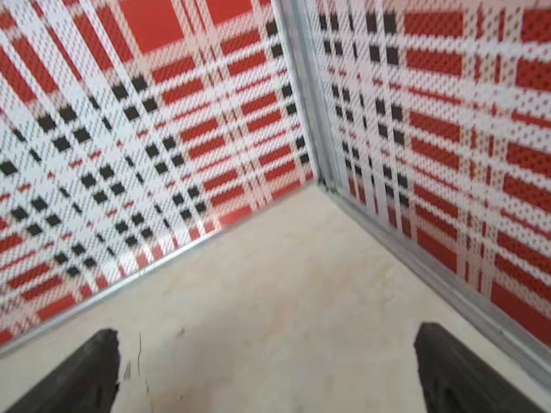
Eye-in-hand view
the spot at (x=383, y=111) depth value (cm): 40.9
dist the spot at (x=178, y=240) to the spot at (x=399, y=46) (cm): 49.0
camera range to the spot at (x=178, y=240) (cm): 61.4
